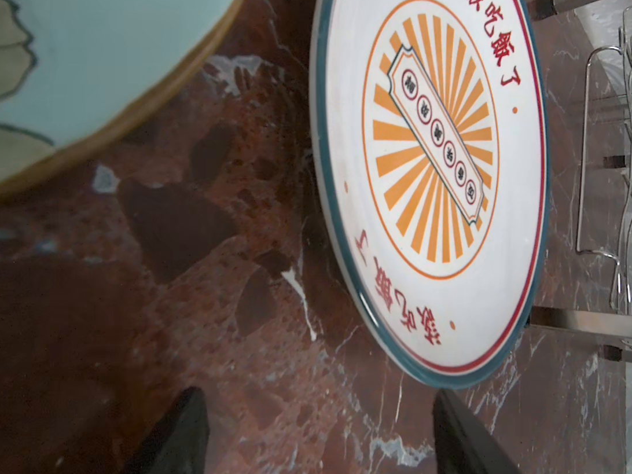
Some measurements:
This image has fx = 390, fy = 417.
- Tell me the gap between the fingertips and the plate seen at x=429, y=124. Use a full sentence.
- The Euclidean distance from the gripper fingertips to the plate seen at x=429, y=124 is 129 millimeters.
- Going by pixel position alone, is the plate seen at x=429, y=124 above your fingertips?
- Yes.
